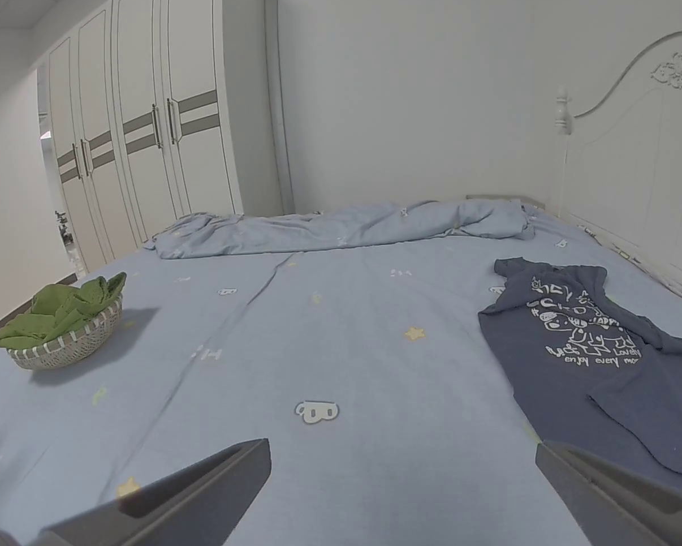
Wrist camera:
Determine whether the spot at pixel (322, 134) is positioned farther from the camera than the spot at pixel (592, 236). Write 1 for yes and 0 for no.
1
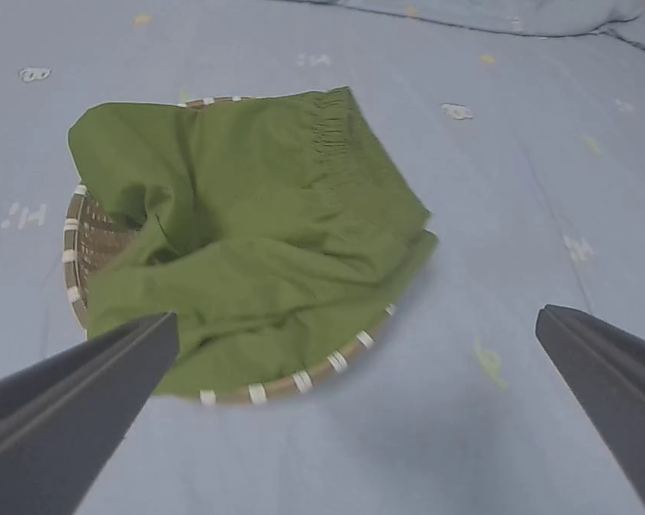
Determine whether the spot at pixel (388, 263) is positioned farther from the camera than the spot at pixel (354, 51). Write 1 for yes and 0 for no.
0
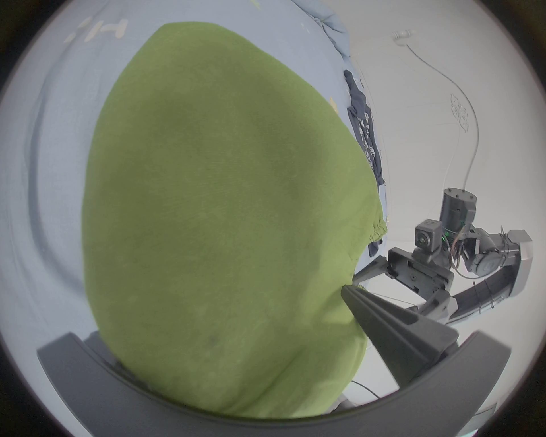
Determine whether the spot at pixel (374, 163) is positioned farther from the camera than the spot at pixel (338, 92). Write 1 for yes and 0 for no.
1
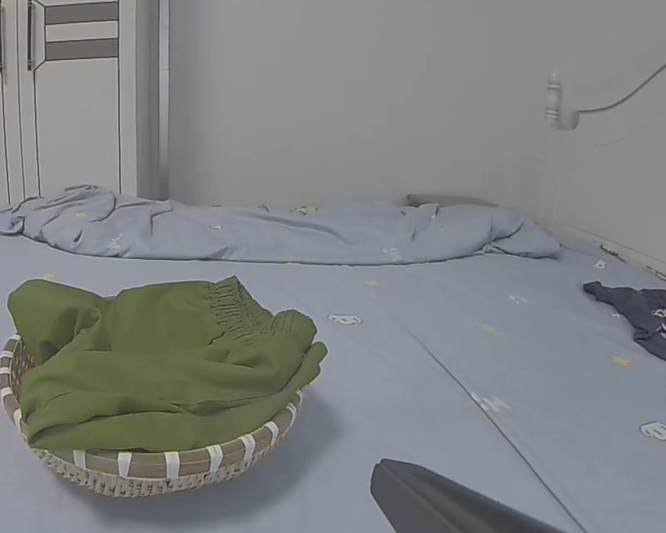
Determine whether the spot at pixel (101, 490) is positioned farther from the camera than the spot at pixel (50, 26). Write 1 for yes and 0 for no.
0
